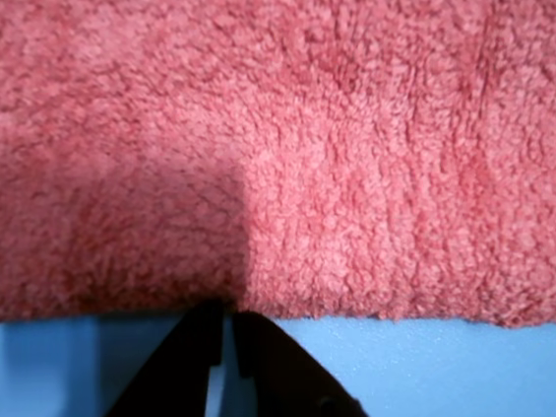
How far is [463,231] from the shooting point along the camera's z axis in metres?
0.11

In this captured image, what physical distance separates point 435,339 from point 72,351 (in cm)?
12.5

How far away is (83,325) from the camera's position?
107 millimetres

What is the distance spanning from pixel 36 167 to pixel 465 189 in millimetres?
134

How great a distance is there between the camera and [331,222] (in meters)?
0.11

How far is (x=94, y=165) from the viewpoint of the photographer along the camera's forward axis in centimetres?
10.2

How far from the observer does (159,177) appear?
10.3cm

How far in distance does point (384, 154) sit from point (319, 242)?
0.04m

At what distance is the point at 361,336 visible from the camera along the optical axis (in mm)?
120

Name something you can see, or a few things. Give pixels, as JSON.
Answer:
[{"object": "orange-red blanket", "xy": [299, 143]}]

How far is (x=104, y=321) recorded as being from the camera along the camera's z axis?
4.27 inches

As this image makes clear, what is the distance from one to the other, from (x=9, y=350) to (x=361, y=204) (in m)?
0.12

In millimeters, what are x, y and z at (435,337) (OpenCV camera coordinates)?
(56, 46, 124)

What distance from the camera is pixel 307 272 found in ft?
0.36

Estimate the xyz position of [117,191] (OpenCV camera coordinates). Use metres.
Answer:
(-0.049, -0.005, 0.103)
